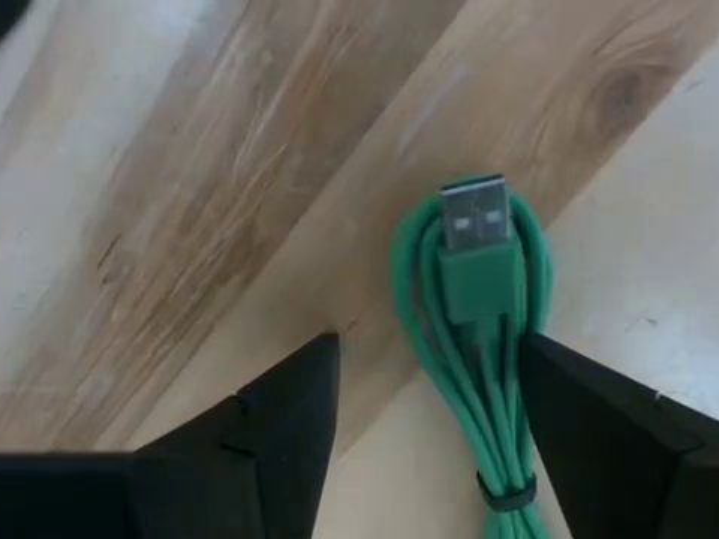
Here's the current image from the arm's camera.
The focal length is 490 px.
depth of pixel 611,240
I need it in centimetres. A rough figure will do. Answer: Approx. 11 centimetres.
Distance of pixel 223,139 from the lens? I need it in centimetres. A rough figure will do. Answer: Approx. 9 centimetres.
Tell me the distance between pixel 611,240 and pixel 62,372. I need it in centimetres. A rough figure will do. Answer: Approx. 12 centimetres.
closer to camera: pixel 715,321 or pixel 173,78? Answer: Pixel 173,78.
distance from pixel 223,139 to pixel 649,348? I need it in centimetres. A rough figure will do. Answer: Approx. 11 centimetres.
Looking at this photo, what's the depth of pixel 653,108? I need it in centimetres. A rough figure will do. Answer: Approx. 10 centimetres.
If you stretched a string from pixel 653,108 straight to pixel 715,321, how long would it be? I need it in centimetres. A rough figure will do. Answer: Approx. 6 centimetres.
